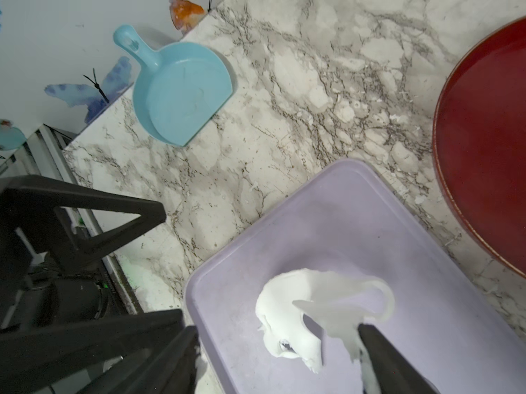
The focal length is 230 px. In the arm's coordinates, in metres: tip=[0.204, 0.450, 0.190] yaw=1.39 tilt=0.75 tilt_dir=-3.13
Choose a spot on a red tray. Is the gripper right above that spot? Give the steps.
Red tray: pixel (519, 141)
Going straight down, the gripper lands at: (302, 300)
Offset right in the image ≈ 0.244 m
Offset up in the image ≈ 0.161 m
Image right, in the arm's axes = (cos(yaw), sin(yaw)) = (cos(1.39), sin(1.39)) = (0.180, 0.984)
Image up, in the arm's axes = (-sin(yaw), cos(yaw)) = (-0.984, 0.180)
Move = offset right · image right + offset up · image up = 0.244 · (0.180, 0.984) + 0.161 · (-0.984, 0.180) = (-0.115, 0.269) m
Target = tip + move = (0.204, 0.450) + (-0.115, 0.269) = (0.089, 0.719) m
Distance to move = √((-0.115)² + 0.269²) = 0.293 m
Lined up (within 0.02 m)? 0.293 ≥ 0.02, so no
